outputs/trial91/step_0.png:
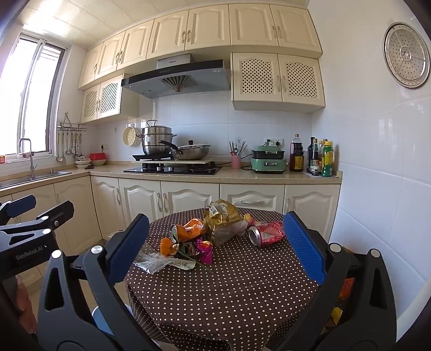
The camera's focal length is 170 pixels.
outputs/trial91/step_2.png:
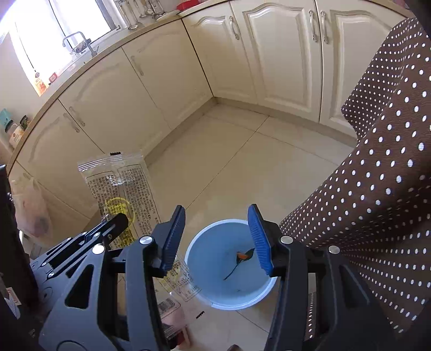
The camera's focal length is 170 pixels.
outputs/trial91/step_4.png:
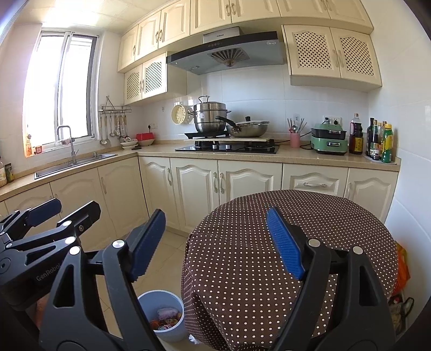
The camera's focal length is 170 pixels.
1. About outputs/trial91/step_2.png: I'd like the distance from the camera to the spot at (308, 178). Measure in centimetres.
Approximately 68.6 centimeters.
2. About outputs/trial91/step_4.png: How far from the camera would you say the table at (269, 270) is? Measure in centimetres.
Approximately 26.0 centimeters.
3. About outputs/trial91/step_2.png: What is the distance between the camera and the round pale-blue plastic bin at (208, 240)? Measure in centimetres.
Close to 44.8 centimeters.
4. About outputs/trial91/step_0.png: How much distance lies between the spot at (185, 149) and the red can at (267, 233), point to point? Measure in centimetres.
Close to 93.2 centimeters.
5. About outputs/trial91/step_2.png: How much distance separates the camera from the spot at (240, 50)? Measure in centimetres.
The camera is 73.4 centimeters from the spot at (240, 50).
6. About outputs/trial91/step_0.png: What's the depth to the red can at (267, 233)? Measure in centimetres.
Its depth is about 39.5 centimeters.
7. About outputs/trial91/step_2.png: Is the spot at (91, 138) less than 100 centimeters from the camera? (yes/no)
yes
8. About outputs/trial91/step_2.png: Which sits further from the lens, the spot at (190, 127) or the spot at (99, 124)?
The spot at (190, 127) sits farther back.
